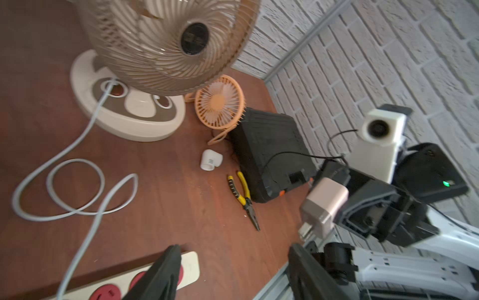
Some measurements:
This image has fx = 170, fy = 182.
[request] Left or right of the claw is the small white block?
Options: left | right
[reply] left
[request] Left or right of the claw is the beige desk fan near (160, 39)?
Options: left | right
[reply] left
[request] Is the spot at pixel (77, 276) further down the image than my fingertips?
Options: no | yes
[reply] yes
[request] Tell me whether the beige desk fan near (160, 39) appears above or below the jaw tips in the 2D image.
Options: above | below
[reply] above
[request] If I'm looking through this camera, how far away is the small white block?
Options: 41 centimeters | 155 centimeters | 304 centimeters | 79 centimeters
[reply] 41 centimeters
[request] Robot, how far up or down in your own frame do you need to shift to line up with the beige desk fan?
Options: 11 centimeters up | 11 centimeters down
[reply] 11 centimeters up
